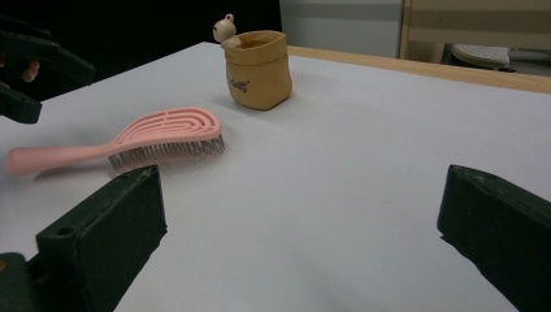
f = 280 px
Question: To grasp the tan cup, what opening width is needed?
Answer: 7.6 cm.

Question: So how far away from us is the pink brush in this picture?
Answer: 26.7 cm.

